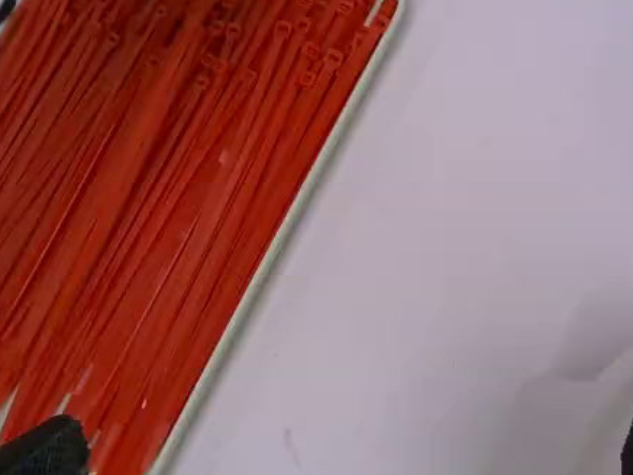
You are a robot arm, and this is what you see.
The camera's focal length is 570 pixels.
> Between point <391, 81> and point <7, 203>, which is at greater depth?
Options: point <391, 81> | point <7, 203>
point <7, 203>
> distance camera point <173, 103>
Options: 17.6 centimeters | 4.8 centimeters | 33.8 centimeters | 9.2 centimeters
33.8 centimeters
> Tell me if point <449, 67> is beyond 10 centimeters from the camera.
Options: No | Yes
Yes
